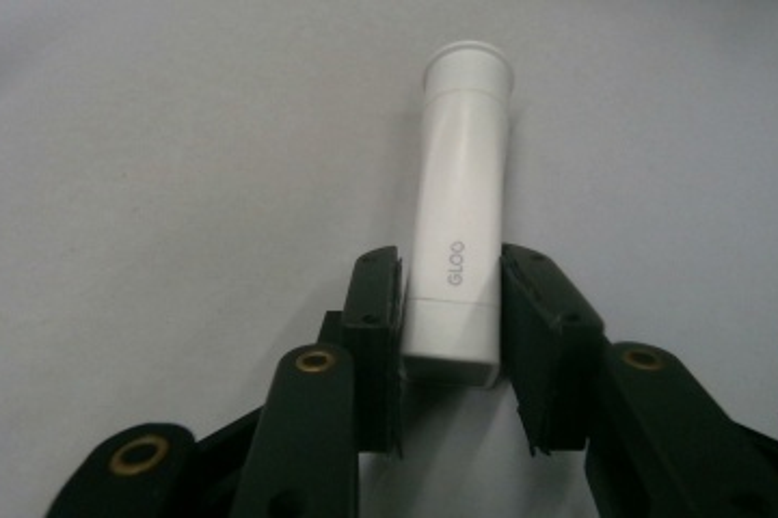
1. Measure the width of the white glue stick near <465, 162> from the image. Give it in inches.
0.7
